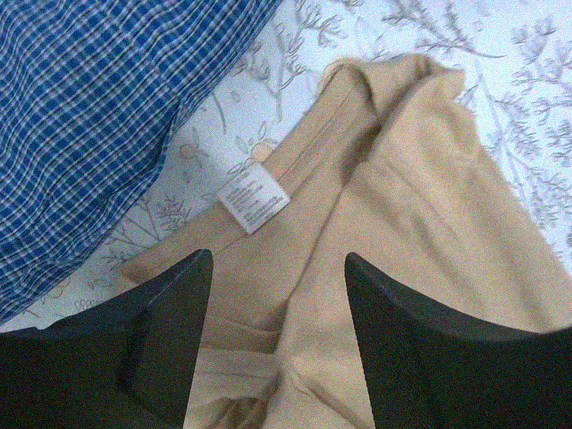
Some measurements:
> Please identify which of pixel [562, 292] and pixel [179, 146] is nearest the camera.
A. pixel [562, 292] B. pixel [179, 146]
B
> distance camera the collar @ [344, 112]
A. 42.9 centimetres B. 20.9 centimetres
B
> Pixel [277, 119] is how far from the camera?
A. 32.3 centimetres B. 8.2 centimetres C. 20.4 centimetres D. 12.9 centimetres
C
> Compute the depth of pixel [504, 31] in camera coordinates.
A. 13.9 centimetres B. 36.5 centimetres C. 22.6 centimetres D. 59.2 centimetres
C
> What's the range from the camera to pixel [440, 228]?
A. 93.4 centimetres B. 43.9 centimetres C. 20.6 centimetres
C
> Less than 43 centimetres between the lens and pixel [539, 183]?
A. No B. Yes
B
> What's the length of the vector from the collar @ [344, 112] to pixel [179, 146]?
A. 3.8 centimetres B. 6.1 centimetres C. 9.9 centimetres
C
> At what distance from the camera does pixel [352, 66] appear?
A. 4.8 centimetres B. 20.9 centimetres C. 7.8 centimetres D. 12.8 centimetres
B
